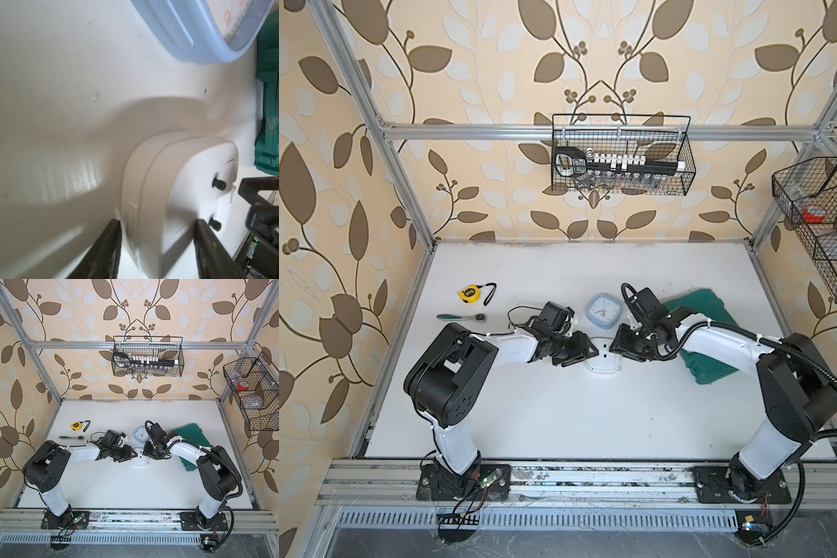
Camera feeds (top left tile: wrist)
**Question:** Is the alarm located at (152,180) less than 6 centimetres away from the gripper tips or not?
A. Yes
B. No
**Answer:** A

